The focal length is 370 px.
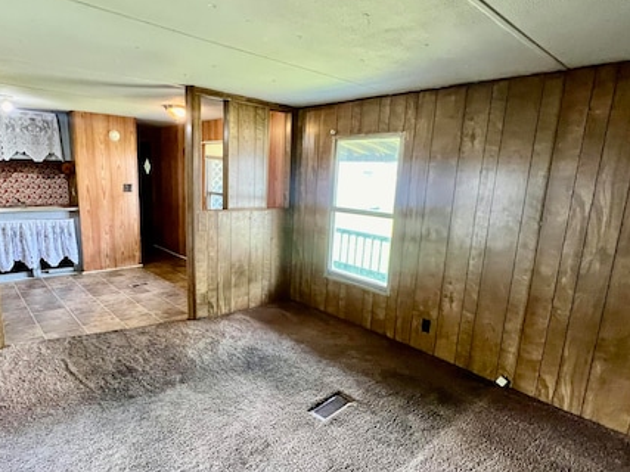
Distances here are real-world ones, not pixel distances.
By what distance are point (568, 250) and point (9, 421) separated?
11.8 ft

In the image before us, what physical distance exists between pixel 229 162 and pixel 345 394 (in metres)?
2.48

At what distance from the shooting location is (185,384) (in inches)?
99.7

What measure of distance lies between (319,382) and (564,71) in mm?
2626

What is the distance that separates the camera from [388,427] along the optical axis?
2.24 m

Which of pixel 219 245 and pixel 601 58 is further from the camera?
pixel 219 245

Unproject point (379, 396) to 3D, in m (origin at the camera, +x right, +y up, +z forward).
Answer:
(0.44, -1.12, 2.56)

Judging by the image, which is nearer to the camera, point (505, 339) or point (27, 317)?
point (505, 339)

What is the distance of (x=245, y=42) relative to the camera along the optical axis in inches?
81.5

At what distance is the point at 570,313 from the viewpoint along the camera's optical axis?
2.50 m

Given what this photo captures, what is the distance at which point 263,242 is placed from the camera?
415cm

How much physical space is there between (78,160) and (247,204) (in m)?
2.78

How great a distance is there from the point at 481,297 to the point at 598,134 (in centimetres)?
128

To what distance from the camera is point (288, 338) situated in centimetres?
340

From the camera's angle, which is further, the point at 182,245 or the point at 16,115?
the point at 182,245

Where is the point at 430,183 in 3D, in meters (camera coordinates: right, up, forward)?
(0.94, 0.43, 3.17)

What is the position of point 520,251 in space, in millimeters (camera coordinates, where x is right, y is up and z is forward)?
(1434, -118, 2710)

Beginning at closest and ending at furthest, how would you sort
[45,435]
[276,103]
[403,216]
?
1. [45,435]
2. [403,216]
3. [276,103]

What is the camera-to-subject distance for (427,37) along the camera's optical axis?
195 cm

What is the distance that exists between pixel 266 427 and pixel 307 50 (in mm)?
2237

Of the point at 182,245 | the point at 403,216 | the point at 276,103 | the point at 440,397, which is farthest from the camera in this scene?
the point at 182,245

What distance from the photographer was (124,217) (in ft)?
17.8

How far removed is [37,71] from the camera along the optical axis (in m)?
2.79
